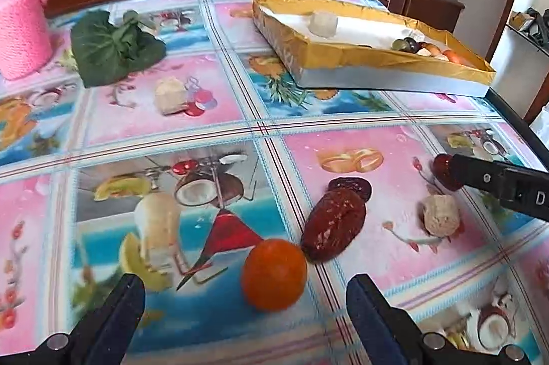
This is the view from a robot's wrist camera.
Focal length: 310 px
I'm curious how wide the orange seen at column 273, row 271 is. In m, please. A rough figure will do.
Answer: 0.03 m
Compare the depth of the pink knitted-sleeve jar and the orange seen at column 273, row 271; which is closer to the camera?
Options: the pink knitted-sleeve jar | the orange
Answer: the orange
